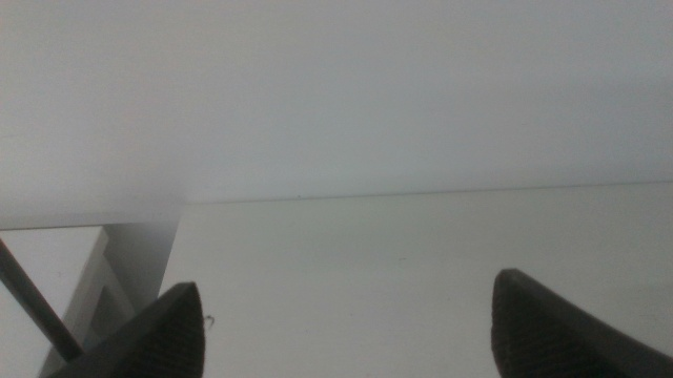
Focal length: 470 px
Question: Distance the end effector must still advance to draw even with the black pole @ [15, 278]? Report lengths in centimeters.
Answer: About 27.0 centimeters along the axis.

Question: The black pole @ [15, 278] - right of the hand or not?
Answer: Nope

